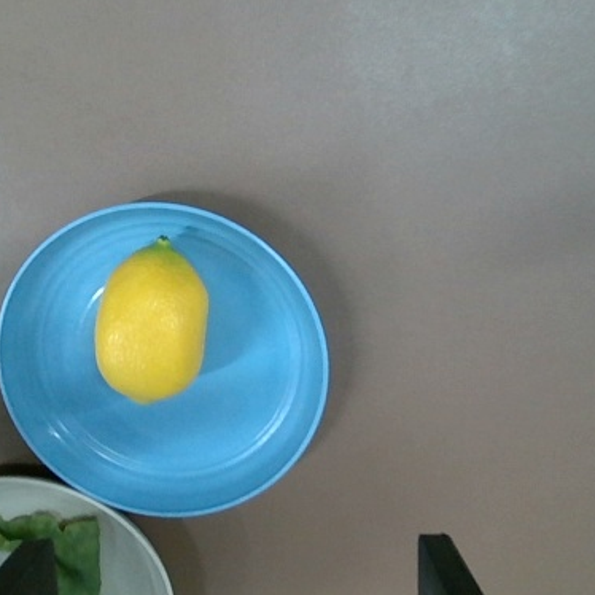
If a vertical line through the gripper splits the frame and I delete the piece lacking the lemon, is it the left or right piece that gets deleted?
Right.
Suppose another picture is butted against this photo's left edge. Is the lemon nearer that shared border than the opposite edge?
Yes.
If a crop mistakenly cut the part of the blue plate at [199, 452] out of the photo, which half was kept, left or right?
Right.
